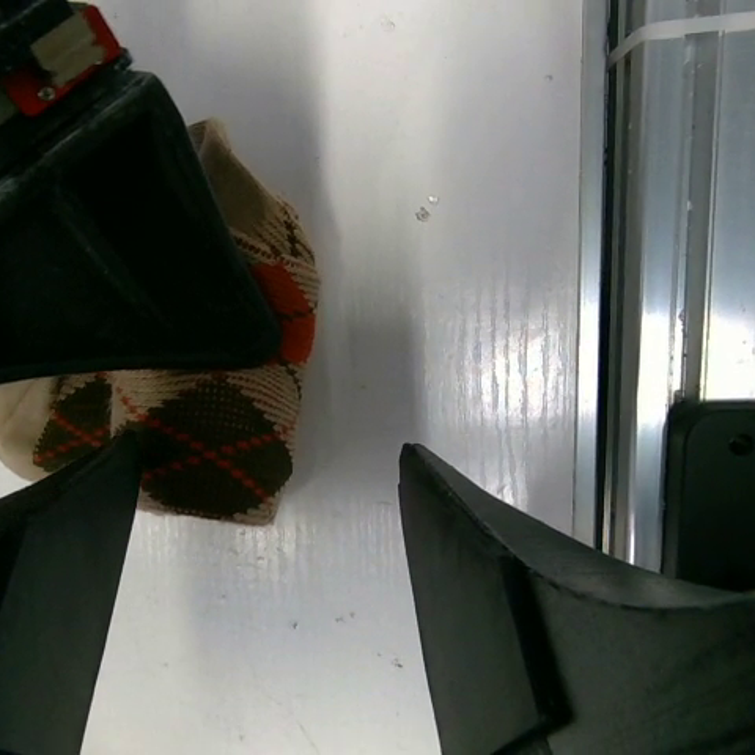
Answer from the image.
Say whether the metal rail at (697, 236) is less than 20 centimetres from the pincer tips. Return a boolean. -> true
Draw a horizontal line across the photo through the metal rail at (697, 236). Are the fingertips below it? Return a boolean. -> true
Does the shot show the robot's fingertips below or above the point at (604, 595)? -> above
